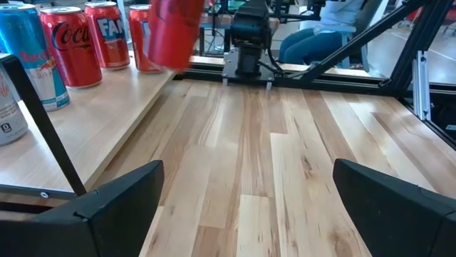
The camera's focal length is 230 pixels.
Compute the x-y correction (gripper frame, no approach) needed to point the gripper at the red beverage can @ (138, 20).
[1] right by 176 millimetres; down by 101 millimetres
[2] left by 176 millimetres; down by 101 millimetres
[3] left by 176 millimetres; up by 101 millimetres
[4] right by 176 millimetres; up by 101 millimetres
[3] left by 176 millimetres; up by 101 millimetres

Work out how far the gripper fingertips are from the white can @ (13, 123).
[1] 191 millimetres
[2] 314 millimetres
[2] 314 millimetres

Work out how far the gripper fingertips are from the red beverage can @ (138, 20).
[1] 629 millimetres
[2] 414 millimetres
[2] 414 millimetres

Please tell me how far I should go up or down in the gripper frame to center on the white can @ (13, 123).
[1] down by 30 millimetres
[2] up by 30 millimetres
[1] down by 30 millimetres

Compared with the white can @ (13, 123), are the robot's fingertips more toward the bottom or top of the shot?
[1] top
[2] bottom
[2] bottom

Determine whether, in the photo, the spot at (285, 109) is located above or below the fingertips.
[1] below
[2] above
[2] above

